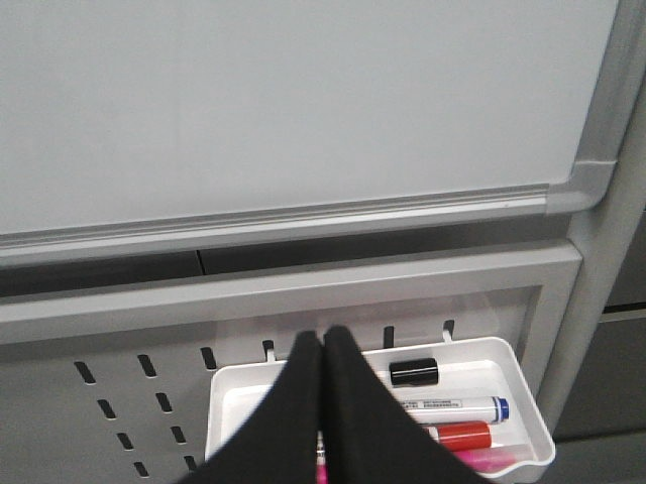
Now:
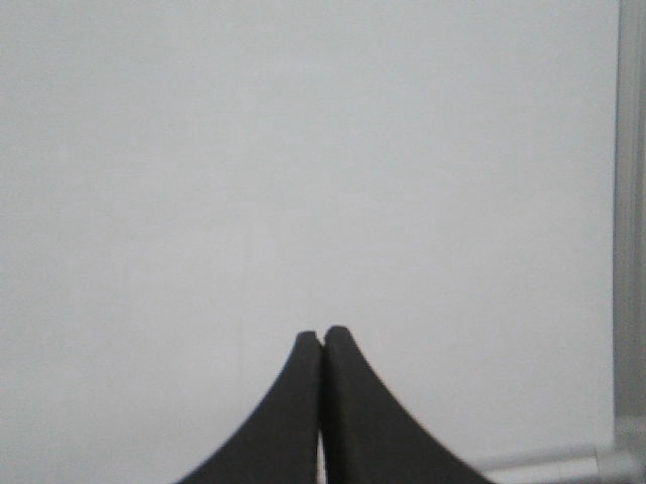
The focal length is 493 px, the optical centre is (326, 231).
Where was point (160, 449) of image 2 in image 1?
[81, 207]
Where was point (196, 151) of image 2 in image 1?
out of view
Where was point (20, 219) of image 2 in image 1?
out of view
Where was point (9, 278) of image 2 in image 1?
out of view
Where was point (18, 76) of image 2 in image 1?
out of view
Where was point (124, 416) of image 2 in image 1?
[30, 168]
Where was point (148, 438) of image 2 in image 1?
[64, 194]
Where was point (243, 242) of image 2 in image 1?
out of view
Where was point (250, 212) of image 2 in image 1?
out of view
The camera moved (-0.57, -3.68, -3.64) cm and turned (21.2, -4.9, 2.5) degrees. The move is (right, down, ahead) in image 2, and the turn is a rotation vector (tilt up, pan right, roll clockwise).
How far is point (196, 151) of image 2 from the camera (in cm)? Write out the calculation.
In image 1: out of view, so can't triangulate
Depth by eye ≈ 23.2 cm
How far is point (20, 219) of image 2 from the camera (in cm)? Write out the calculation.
In image 1: out of view, so can't triangulate
Depth by eye ≈ 23.5 cm
